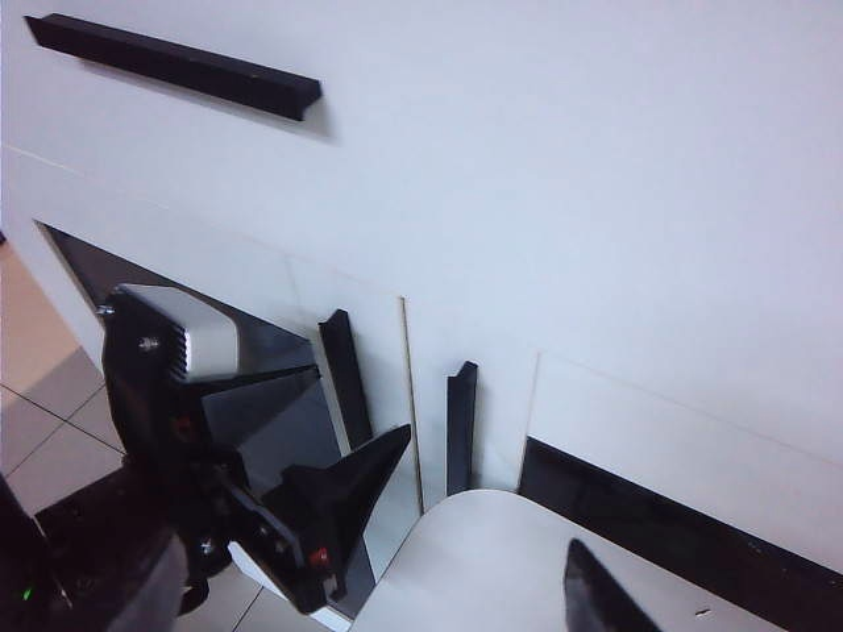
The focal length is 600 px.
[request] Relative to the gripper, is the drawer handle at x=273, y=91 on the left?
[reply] Yes.
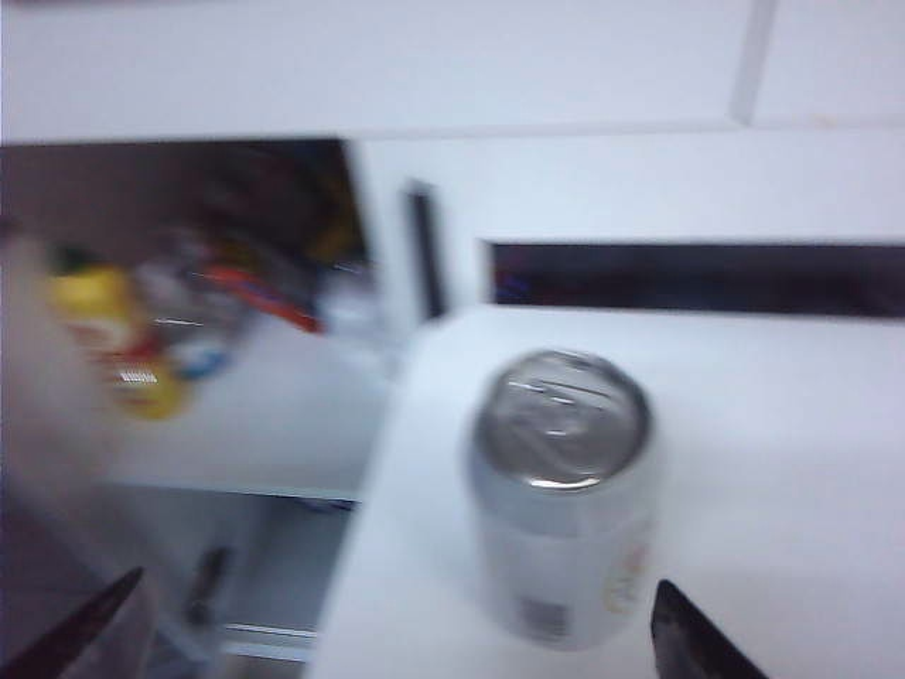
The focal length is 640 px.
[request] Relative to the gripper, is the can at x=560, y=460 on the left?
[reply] No.
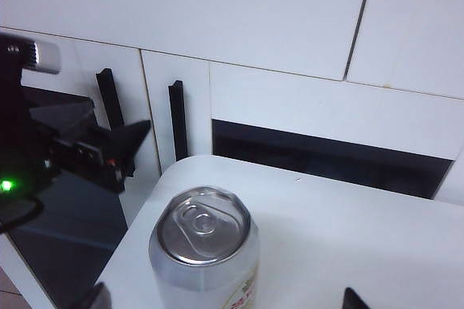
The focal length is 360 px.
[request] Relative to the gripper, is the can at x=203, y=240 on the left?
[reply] Yes.
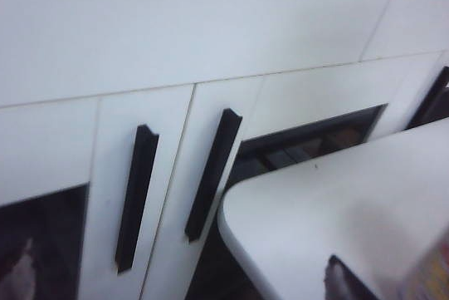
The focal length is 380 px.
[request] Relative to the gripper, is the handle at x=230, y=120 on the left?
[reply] No.
